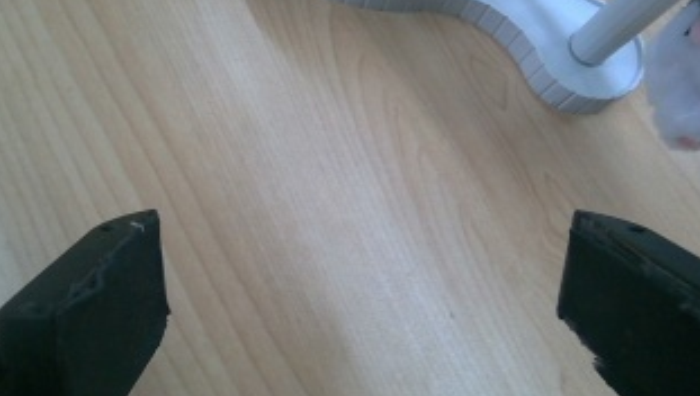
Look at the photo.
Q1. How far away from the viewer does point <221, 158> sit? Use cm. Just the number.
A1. 21.8

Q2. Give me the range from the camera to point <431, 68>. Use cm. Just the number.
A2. 24.7

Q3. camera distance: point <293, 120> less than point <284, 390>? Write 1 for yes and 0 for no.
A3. 0

